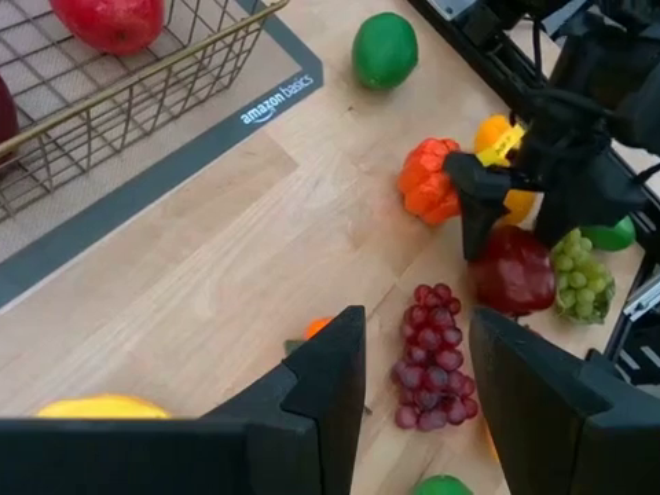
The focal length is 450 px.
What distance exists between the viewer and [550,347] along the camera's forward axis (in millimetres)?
77

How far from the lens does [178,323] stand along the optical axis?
0.341 metres

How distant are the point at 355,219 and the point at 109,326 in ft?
0.713

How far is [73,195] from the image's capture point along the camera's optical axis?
13.73 inches

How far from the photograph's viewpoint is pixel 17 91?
362 millimetres

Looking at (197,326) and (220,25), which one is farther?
(220,25)

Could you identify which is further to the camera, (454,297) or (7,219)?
(454,297)

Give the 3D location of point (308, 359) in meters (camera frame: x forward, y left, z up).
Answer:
(0.077, 0.003, -0.019)

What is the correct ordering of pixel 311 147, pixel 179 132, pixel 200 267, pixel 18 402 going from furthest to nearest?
pixel 311 147 > pixel 179 132 > pixel 200 267 > pixel 18 402

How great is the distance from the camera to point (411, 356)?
0.356m

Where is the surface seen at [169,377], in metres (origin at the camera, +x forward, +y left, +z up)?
(0.328, 0.113, -0.092)

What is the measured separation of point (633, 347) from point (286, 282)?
596mm

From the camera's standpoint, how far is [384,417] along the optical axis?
36.5 cm

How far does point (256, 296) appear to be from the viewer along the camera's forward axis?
14.43 inches

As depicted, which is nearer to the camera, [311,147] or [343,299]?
[343,299]

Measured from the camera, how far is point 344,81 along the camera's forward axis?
1.549 feet

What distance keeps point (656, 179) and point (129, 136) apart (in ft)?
2.190

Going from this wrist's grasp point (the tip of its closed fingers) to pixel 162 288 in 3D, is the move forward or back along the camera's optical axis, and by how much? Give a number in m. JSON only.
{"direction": "forward", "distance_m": 0.239}

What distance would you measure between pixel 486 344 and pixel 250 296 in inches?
11.46

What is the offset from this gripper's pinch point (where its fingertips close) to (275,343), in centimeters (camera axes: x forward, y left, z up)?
(25.1, 6.4, -5.6)

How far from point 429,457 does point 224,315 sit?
206 mm

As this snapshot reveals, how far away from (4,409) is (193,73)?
0.964ft

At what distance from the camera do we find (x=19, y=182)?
34.0 cm

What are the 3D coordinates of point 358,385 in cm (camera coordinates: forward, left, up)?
(8.9, -0.6, -2.8)

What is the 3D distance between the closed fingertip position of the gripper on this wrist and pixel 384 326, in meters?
0.291

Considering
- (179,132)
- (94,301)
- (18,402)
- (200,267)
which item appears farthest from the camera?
(179,132)

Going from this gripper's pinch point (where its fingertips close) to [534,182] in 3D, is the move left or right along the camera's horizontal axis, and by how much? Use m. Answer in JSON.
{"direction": "right", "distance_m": 0.149}
